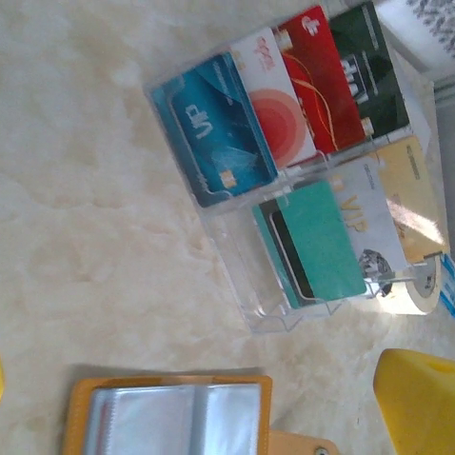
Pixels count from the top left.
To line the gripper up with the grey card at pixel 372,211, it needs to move 13 cm right.
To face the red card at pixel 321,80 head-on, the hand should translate 9 cm right and 5 cm up.
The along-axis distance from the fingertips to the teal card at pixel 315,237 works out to 16 cm.
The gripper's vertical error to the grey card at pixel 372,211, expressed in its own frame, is 3 cm down.
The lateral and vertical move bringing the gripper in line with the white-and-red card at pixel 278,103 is 6 cm right and 4 cm up.
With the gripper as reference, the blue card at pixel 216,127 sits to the right.
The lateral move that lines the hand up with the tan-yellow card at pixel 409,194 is 15 cm right.
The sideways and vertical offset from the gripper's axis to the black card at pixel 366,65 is 12 cm right and 6 cm up.
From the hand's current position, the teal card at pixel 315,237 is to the right.
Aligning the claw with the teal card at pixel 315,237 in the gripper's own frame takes 9 cm right and 5 cm down.
